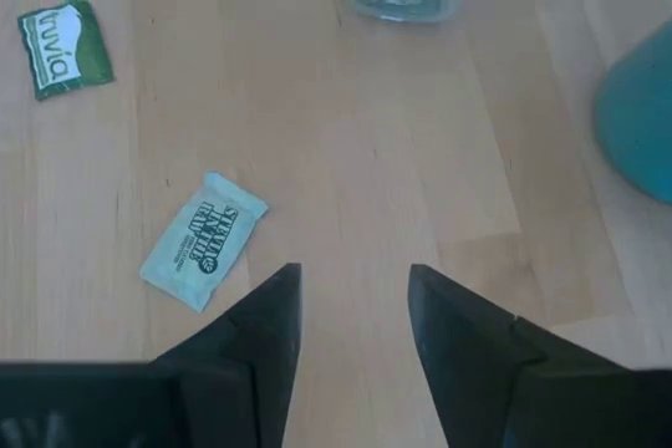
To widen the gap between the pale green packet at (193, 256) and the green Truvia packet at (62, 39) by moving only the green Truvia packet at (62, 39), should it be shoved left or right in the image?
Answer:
left
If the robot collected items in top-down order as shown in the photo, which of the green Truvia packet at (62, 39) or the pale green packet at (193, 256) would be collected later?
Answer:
the pale green packet
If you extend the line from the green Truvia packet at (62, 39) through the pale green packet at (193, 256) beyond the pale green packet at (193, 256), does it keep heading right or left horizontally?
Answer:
right
